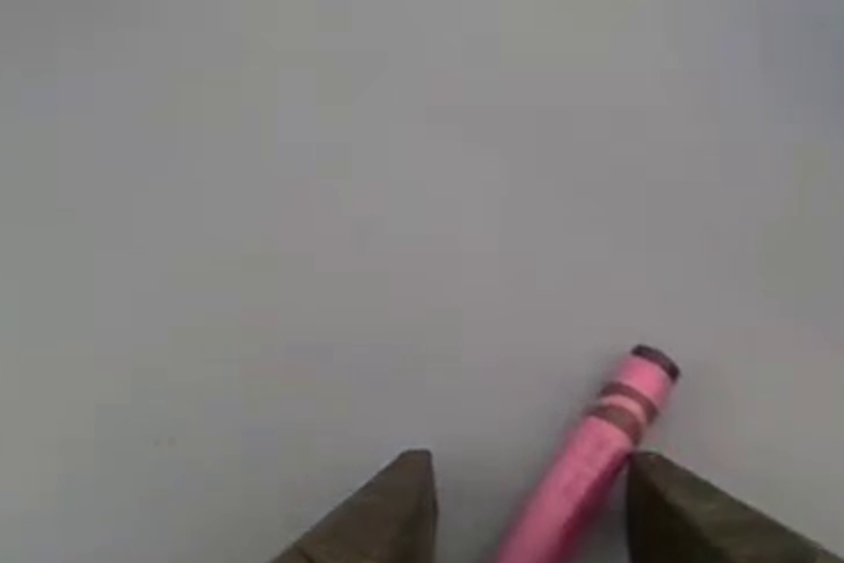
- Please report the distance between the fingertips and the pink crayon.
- About 0.6 centimetres.
